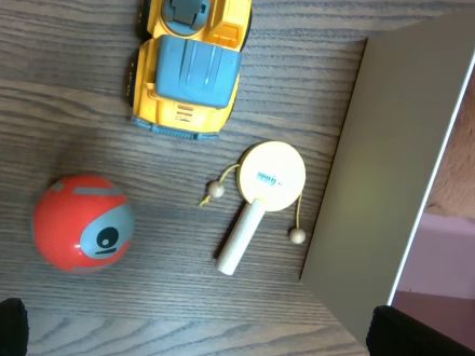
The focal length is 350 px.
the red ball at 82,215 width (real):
53mm
